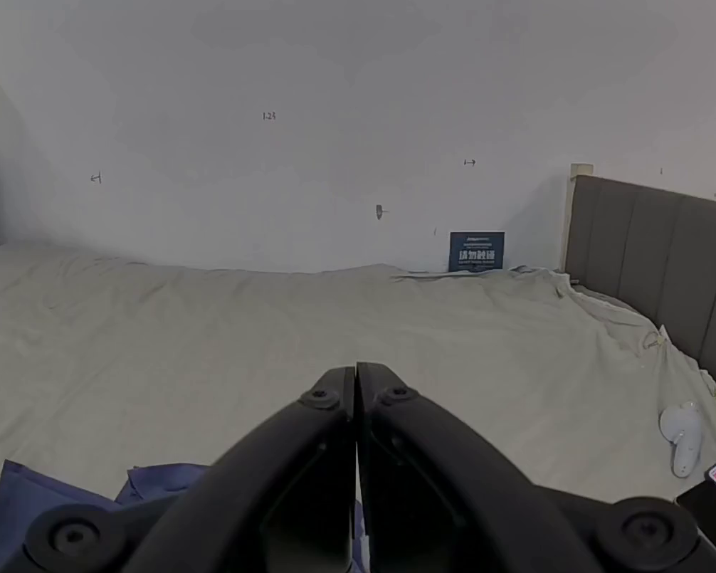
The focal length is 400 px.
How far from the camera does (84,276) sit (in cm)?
100.7

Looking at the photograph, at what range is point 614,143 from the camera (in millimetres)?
1107

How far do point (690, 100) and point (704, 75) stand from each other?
0.140 meters

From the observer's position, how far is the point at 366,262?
49.43 inches

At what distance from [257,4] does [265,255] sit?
2.584 ft

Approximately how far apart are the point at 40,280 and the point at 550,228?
5.114 feet

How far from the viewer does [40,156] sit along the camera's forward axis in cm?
116.1

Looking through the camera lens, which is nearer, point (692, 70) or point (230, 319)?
point (230, 319)

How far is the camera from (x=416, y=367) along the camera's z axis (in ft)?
2.266

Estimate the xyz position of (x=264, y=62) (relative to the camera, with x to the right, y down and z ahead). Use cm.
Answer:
(-28.6, -65.3, 105.2)

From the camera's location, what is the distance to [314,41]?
102.7cm

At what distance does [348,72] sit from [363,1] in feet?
0.761

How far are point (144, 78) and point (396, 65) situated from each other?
81.9 centimetres

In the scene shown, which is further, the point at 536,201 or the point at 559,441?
the point at 536,201

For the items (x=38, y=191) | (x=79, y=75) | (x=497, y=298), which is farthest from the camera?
(x=38, y=191)

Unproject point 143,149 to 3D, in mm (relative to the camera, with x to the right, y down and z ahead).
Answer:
(-708, -417, 1147)

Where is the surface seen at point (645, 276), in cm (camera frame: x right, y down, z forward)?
(60.7, 1.1, 72.4)

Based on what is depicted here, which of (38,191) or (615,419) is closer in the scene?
(615,419)

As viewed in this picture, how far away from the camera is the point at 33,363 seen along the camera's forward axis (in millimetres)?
575

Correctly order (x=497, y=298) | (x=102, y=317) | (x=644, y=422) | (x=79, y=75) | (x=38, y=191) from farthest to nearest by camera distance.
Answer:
(x=38, y=191) > (x=79, y=75) > (x=497, y=298) > (x=102, y=317) > (x=644, y=422)

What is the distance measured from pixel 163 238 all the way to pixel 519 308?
1.095 meters

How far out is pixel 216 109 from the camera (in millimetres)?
1102

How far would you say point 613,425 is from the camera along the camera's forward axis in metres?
0.496
